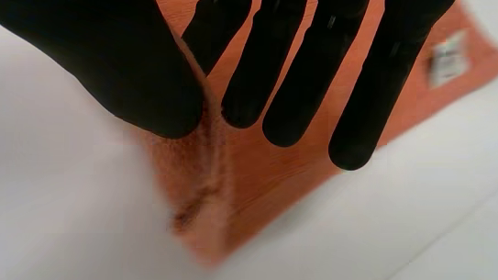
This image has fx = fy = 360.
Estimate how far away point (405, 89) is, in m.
0.268
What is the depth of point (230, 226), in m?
0.203
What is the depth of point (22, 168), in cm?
18.5
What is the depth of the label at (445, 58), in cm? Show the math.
Real span ≈ 3.0 cm
Edges: (438, 44), (455, 76)
Span in pixels = √((455 − 438)² + (76 − 44)²) = 36 px
Distance from the camera = focal length × real span / span in pixels = 360 × 3.0 / 36 = 30.0 cm
